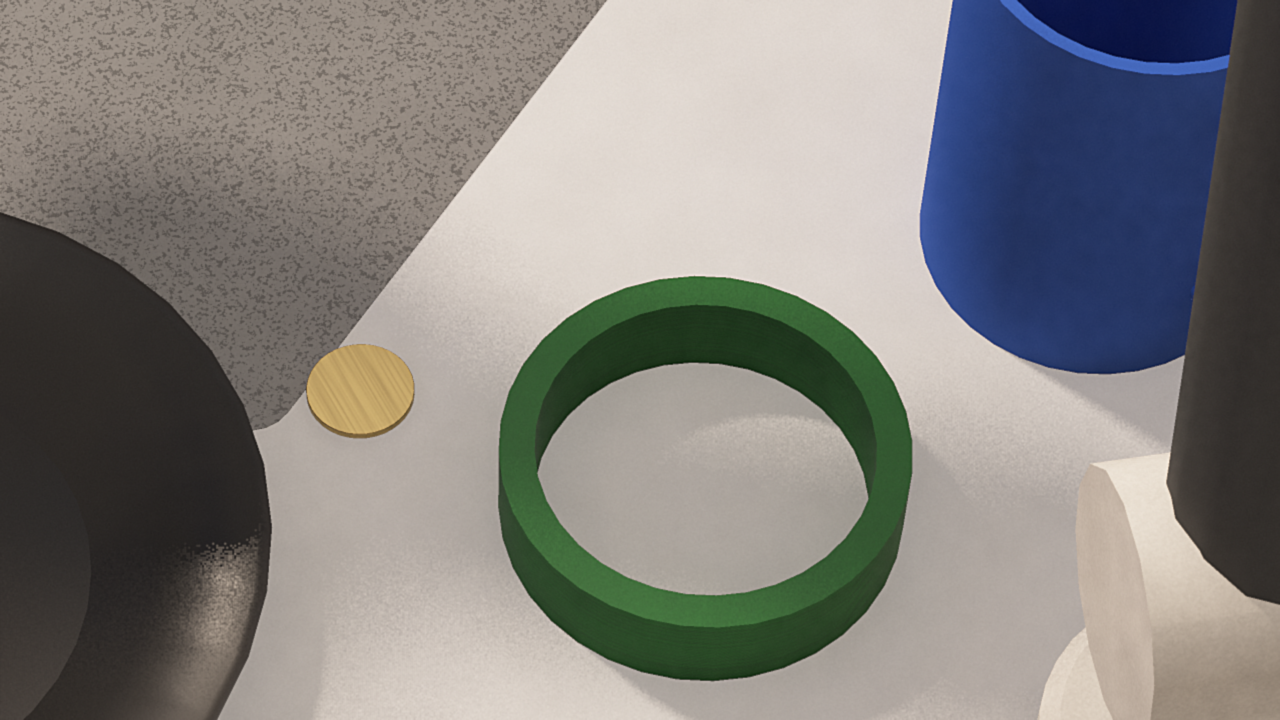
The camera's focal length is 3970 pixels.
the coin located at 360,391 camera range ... 91 cm.
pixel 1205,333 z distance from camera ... 72 cm.
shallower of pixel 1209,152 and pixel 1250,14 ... Pixel 1250,14.
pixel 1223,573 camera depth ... 75 cm.
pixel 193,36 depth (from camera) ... 97 cm.
